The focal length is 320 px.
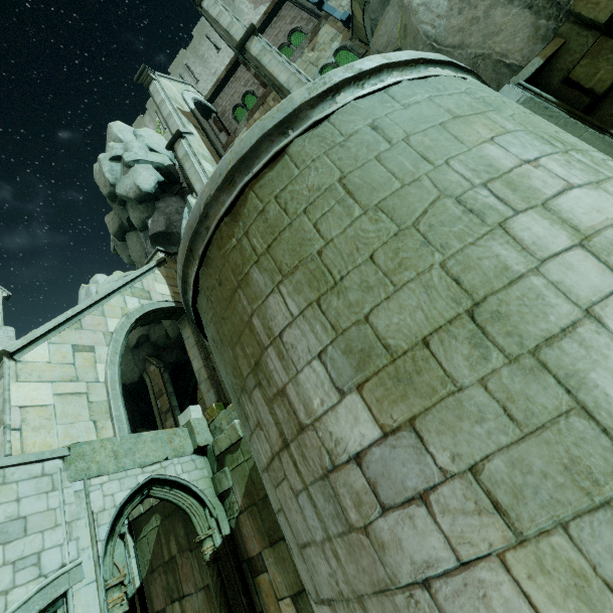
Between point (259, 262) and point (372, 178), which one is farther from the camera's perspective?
point (259, 262)

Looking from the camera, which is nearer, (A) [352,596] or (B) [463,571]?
(B) [463,571]

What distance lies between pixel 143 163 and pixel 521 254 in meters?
22.4

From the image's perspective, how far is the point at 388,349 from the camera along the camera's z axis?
7.46ft

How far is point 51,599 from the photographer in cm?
499

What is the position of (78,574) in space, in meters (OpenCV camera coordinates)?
(-3.82, 4.47, 5.39)

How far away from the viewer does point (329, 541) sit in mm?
2477

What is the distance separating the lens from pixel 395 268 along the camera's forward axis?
2391 mm

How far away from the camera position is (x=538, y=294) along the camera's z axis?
6.67ft

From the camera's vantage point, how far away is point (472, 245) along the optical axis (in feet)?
7.46

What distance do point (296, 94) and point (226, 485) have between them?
8407 millimetres

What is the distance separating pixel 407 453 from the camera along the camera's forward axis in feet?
6.81

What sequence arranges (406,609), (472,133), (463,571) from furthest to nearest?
(472,133)
(406,609)
(463,571)

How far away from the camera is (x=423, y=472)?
6.59 feet

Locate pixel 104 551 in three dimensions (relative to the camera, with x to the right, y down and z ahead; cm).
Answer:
(-371, 447, 591)

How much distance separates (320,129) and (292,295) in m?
1.71

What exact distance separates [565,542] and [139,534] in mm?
11700

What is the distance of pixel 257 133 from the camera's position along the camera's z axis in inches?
131

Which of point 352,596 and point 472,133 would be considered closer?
point 352,596

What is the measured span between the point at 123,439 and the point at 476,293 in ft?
26.4

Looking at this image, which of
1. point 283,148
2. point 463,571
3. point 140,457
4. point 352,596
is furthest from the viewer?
point 140,457

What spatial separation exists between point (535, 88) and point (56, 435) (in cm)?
1042

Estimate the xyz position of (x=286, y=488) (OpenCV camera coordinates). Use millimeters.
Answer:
(-184, 1633, 2913)
